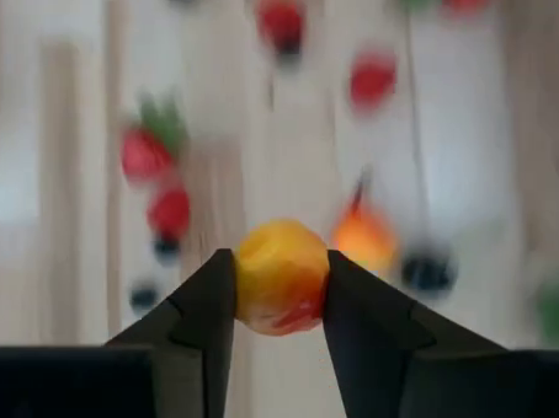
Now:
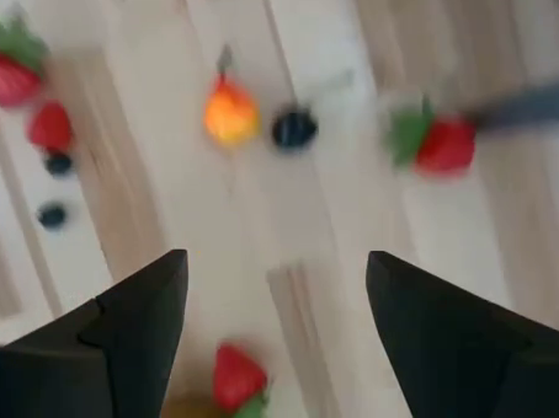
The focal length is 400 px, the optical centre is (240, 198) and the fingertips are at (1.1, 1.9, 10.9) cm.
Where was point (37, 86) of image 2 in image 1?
[170, 169]
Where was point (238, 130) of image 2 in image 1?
[368, 259]
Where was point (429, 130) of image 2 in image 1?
out of view
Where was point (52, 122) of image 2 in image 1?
[172, 206]
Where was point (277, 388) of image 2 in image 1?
out of view
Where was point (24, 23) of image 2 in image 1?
[176, 111]
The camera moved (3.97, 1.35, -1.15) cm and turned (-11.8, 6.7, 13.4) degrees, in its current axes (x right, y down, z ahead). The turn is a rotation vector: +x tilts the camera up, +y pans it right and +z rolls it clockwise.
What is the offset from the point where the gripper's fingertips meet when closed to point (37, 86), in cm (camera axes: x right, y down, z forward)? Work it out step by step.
Match in image 1: (170, 169)
Lens distortion: small
Corrected for the turn = (170, 169) rotated by (11.8, -6.7, -13.4) degrees = (102, 106)
Parallax in x = 102 - 37 = 65 px
Pixels from centre = 102 - 240 = -138 px
Depth = (focal length * move right - pixels from centre * move ahead) / parallax = (400 * 3.97 - (-138) * (-1.15)) / 65 = (1588 - 158.7) / 65 = 1429.3 / 65 = 22.0 cm
Right of the camera = (x - centre x) * depth / focal length = (37 - 240) * 22.0 / 400 = -11.2 cm
Down from the camera = (y - centre y) * depth / focal length = (86 - 198) * 22.0 / 400 = -6.2 cm
From the fingertips = (right, down, depth) - fingertips = (-11.2, -6.2, 22.0) - (1.1, 1.9, 10.9) = (-12.3, -8.1, 11.1) cm
Would the fingertips close on that exact spot? no
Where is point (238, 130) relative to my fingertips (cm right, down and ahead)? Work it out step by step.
Match in image 1: (368, 259)
Lens distortion: small
Corrected for the turn = (368, 259) rotated by (11.8, -6.7, -13.4) degrees = (319, 151)
Parallax in x = 319 - 238 = 81 px
Pixels from centre = 319 - 240 = 79 px
Depth = (focal length * move right - pixels from centre * move ahead) / parallax = (400 * 3.97 - 79 * (-1.15)) / 81 = (1588 - (-90.85)) / 81 = 1678.85 / 81 = 20.7 cm
Right of the camera = (x - centre x) * depth / focal length = (238 - 240) * 20.7 / 400 = -0.1 cm
Down from the camera = (y - centre y) * depth / focal length = (130 - 198) * 20.7 / 400 = -3.5 cm
From the fingertips = (right, down, depth) - fingertips = (-0.1, -3.5, 20.7) - (1.1, 1.9, 10.9) = (-1.2, -5.4, 9.8) cm
Would the fingertips close on that exact spot? no
